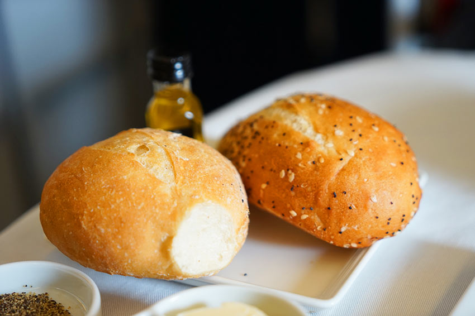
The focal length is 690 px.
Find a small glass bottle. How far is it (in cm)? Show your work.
Position in the image: (173, 95)
Endpoints: (162, 53), (183, 134)
Span in the image = √((183 - 162)² + (134 - 53)²) = 84 px
Actual span ≈ 4.3 cm
Depth = focal length · actual span / span in the image = 690 · 4.3 / 84 = 35.3 cm
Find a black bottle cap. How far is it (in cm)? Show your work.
Position in the image: (169, 65)
Endpoints: (147, 61), (191, 69)
Span in the image = √((191 - 147)² + (69 - 61)²) = 45 px
Actual span ≈ 2.2 cm
Depth = focal length · actual span / span in the image = 690 · 2.2 / 45 = 33.7 cm
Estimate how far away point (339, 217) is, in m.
0.298
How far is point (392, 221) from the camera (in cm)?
30.1
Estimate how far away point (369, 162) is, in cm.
30.3
